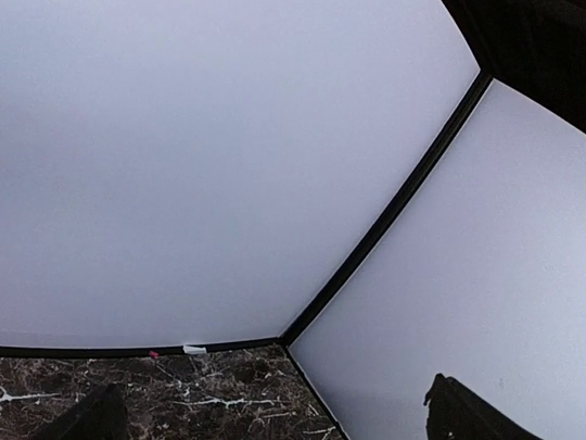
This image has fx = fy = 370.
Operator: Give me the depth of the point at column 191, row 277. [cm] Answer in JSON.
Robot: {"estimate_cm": 71.8}
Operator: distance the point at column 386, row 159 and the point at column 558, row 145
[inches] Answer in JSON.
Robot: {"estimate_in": 16.6}
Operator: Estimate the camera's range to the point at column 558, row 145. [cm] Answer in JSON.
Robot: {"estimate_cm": 70.0}
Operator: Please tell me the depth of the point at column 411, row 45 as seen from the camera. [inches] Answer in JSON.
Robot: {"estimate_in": 25.6}
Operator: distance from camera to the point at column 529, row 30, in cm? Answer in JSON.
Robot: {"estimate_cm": 215.8}
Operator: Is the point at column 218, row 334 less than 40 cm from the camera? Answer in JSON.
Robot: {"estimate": false}
